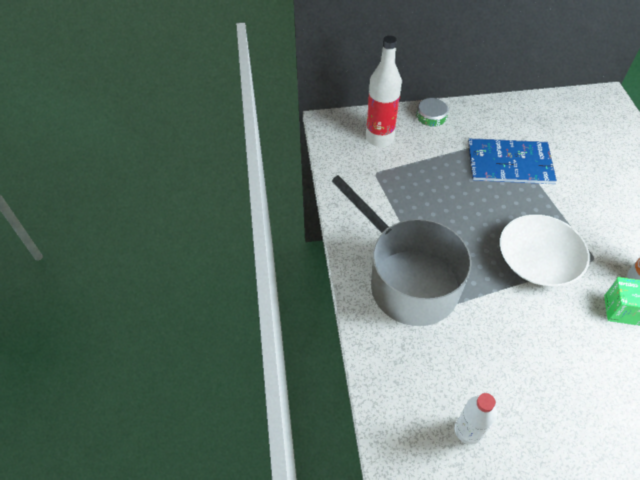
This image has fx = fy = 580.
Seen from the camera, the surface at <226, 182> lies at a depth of 7.5ft.
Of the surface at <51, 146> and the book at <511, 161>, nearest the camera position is the book at <511, 161>.
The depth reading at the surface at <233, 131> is 8.1ft.
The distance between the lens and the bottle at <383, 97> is 4.6ft.
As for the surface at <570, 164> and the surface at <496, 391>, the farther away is the surface at <570, 164>.
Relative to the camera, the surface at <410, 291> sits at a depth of 4.2ft.
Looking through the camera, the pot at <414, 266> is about 4.3ft away.
